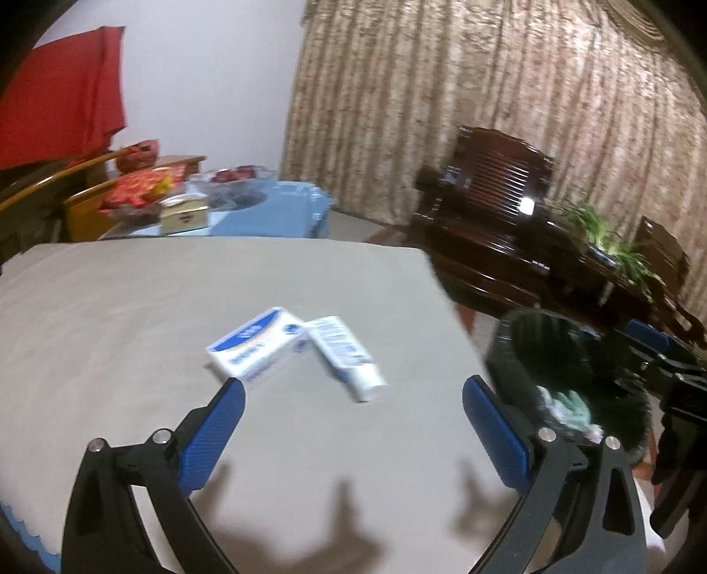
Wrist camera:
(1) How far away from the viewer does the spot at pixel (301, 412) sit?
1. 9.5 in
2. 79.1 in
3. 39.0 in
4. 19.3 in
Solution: 1
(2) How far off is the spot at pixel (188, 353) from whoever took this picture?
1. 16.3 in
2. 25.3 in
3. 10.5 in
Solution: 3
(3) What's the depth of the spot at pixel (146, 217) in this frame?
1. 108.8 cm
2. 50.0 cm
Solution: 2
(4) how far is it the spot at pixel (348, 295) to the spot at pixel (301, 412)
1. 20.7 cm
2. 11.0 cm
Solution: 1
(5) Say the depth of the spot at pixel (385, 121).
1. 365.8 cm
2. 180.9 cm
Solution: 2
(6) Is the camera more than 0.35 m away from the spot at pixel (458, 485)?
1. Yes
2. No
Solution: 2
